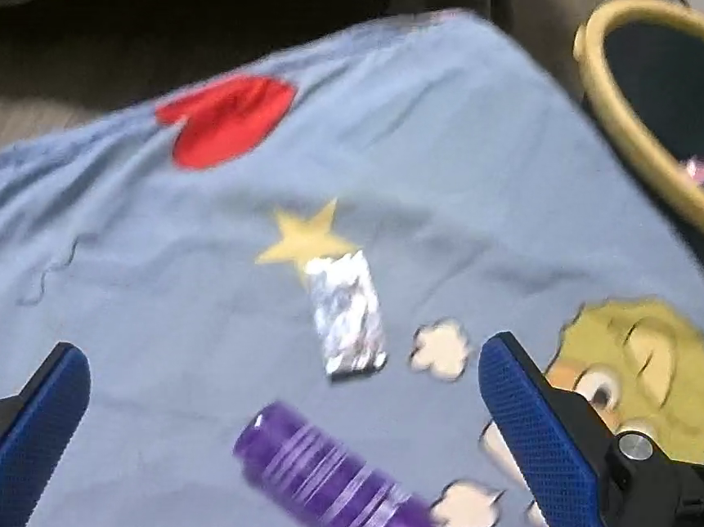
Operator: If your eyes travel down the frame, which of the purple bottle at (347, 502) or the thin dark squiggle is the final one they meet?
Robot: The purple bottle
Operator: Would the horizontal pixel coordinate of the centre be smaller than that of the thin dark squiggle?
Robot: No
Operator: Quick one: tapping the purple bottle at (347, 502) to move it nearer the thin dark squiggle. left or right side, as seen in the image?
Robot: Right
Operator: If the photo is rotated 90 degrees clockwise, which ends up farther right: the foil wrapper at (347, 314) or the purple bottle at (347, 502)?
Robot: The foil wrapper
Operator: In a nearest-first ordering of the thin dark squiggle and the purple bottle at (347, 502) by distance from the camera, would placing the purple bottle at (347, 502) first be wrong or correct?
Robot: Correct
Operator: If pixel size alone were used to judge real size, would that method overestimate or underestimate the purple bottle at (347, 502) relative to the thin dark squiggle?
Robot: Overestimate
